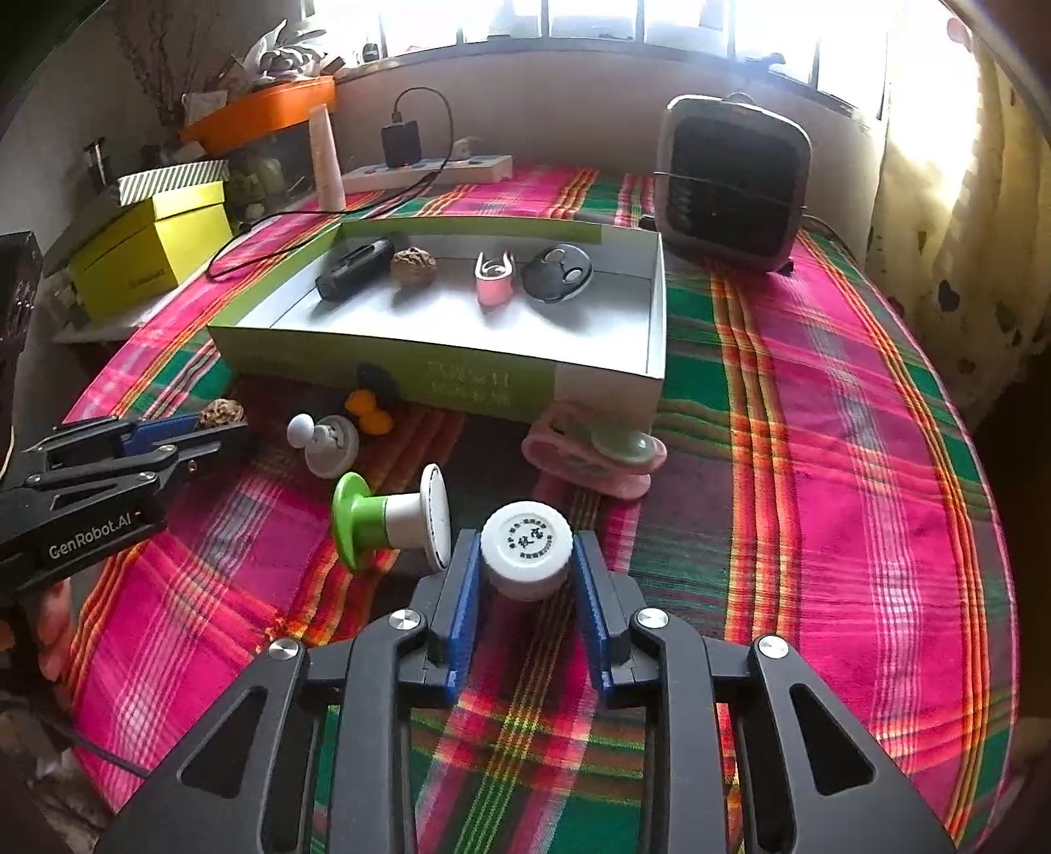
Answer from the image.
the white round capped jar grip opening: 2.6 centimeters
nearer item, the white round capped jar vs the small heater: the white round capped jar
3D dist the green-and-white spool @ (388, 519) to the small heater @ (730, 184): 30.0 centimeters
